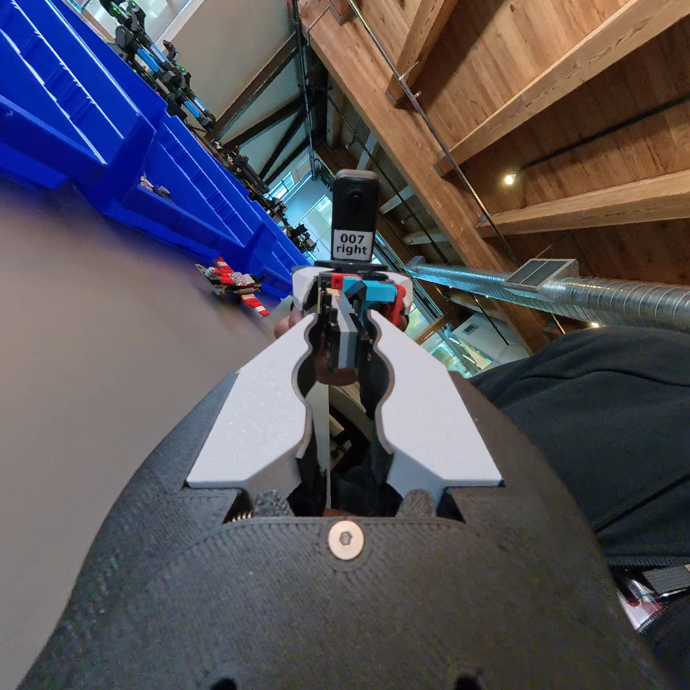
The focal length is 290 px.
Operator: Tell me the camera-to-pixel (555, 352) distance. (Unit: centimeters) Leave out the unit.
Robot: 34.9
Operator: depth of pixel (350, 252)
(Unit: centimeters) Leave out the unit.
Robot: 30.3
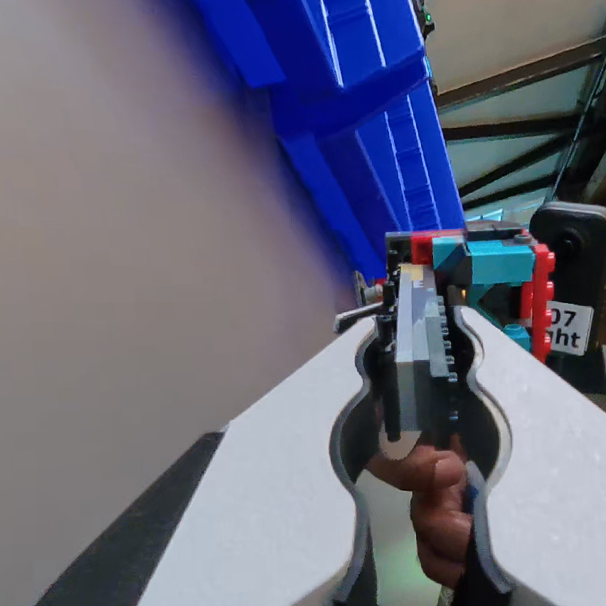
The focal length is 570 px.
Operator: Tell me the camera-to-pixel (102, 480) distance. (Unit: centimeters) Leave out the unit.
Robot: 14.0
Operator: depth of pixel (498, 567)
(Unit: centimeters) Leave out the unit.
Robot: 6.4
